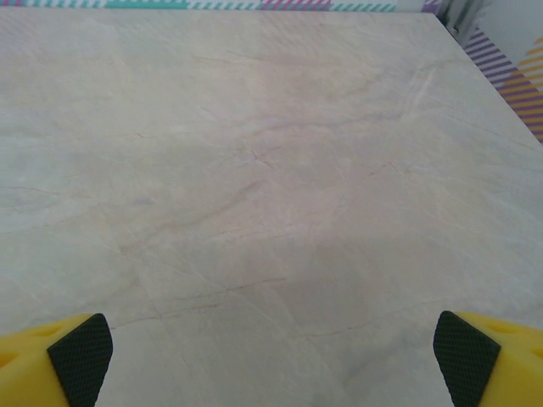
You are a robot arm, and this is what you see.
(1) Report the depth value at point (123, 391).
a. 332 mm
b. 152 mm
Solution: b.
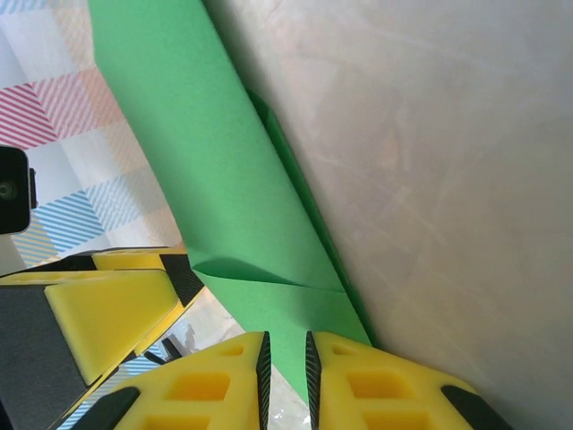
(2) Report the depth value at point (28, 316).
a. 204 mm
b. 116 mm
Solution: b.
